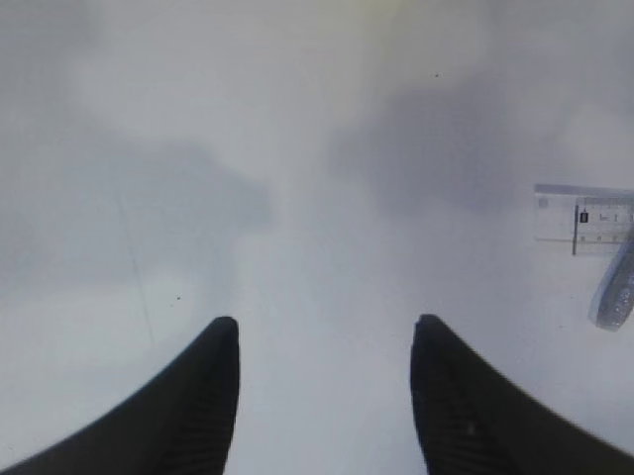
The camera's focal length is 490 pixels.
What is the depth value of the point at (302, 138) in mm? Digits only.
245
What is the depth value of the point at (445, 240) in mm? Digits only.
257
What is the depth value of the point at (274, 319) in mm? Digits only.
245
What is the depth value of the point at (201, 418) in mm? Digits only.
87
What is the depth value of the point at (597, 320) in mm? Digits only.
270
What is the depth value of the point at (479, 72) in mm? Digits only.
258
Is the point at (628, 220) nearer than 200 millimeters to the camera or not?
no
how far apart the point at (597, 320) and the point at (302, 138)
(in mm) Digits only.
190
